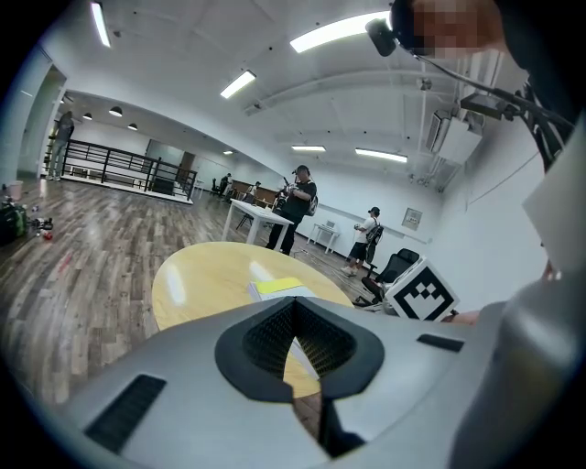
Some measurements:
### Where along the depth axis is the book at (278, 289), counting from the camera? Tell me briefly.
0.35 m, roughly.

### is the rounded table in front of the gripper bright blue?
no, it's a light wood colour

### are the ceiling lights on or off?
on

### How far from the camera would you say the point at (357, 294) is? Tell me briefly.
2.13 m, roughly.

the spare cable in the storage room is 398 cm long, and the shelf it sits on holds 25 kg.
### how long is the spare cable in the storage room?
the spare cable is 398 cm long.

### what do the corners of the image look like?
dark, almost black

